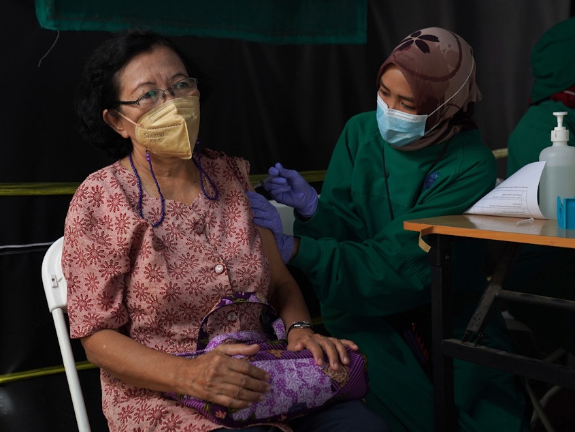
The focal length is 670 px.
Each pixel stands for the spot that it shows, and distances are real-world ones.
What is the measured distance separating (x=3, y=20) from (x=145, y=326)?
1224mm

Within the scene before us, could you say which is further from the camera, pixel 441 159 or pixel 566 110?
pixel 566 110

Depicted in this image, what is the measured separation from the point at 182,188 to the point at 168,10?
0.95m

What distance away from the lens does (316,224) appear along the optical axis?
2414 mm

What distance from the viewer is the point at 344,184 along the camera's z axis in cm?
253

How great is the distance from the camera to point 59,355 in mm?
2445

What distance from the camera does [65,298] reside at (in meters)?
1.95

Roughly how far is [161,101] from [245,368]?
0.78m

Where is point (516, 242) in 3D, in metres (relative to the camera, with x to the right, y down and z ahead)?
(0.68, 0.08, 2.01)

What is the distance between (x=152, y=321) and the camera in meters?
1.76

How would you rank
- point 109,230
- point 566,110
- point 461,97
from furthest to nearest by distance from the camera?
1. point 566,110
2. point 461,97
3. point 109,230

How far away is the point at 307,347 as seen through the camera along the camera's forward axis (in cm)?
179

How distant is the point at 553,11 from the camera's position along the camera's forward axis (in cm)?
370

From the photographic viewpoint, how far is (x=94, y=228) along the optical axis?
1.74 m

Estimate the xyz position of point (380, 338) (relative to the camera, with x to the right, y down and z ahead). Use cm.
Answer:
(33, 44, 241)

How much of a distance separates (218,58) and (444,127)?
0.99 metres

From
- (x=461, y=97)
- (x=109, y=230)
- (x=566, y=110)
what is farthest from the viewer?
(x=566, y=110)

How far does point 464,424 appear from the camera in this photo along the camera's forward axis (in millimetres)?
2160

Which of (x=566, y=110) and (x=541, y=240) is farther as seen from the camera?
(x=566, y=110)

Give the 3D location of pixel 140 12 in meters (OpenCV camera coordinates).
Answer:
(-0.55, -0.76, 2.50)

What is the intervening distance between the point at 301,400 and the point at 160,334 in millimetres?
423

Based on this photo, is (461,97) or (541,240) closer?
(541,240)

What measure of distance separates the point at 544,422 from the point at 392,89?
4.65 ft
